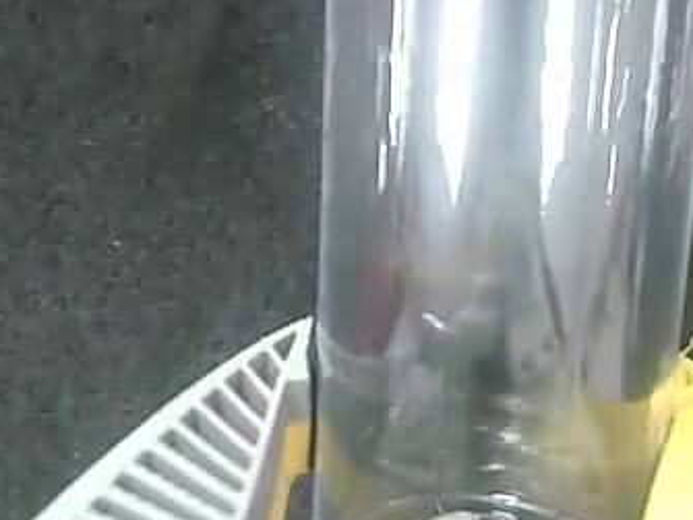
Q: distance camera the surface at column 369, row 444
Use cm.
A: 11.2 cm
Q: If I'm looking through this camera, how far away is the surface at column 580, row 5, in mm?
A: 94 mm
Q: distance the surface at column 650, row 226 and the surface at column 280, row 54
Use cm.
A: 6.7 cm
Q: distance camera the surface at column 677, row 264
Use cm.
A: 10.8 cm
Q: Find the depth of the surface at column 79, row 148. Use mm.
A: 152 mm
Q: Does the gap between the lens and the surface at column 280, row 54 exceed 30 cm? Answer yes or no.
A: no
